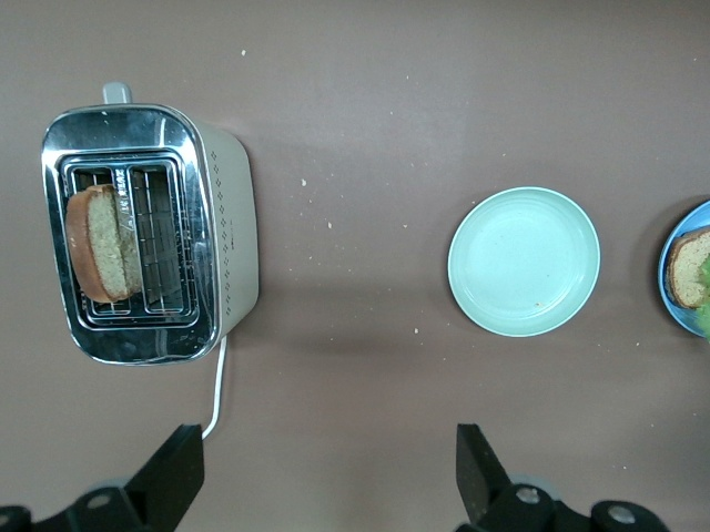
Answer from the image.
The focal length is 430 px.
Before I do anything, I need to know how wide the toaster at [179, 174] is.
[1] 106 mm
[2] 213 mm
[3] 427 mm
2
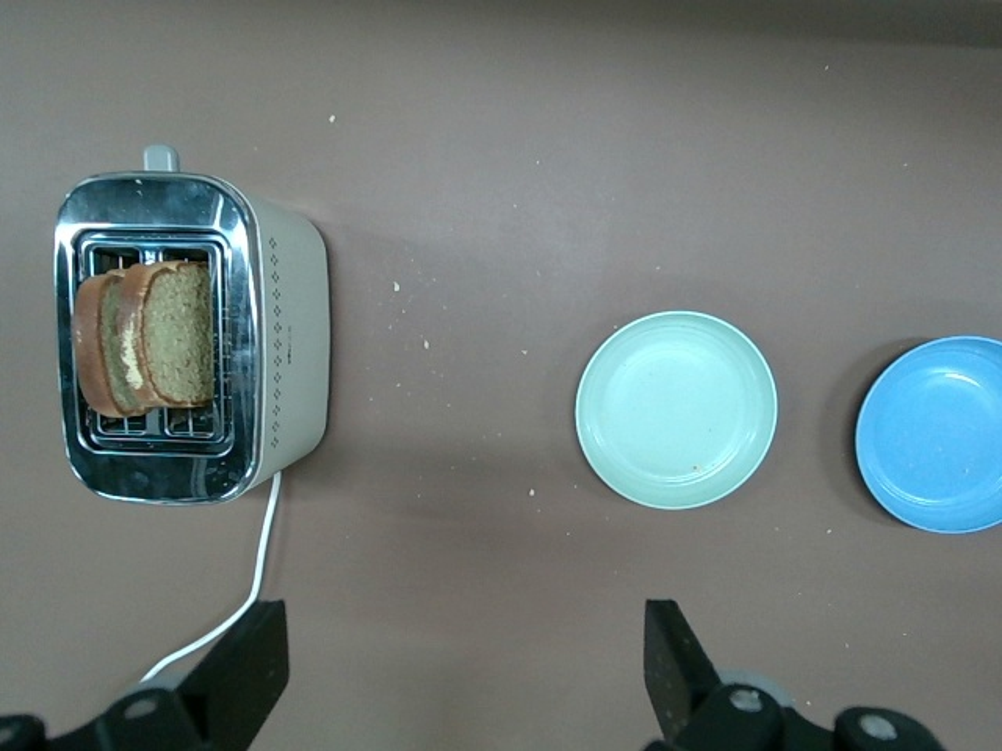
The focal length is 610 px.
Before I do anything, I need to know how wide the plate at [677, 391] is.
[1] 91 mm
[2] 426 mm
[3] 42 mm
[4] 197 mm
4
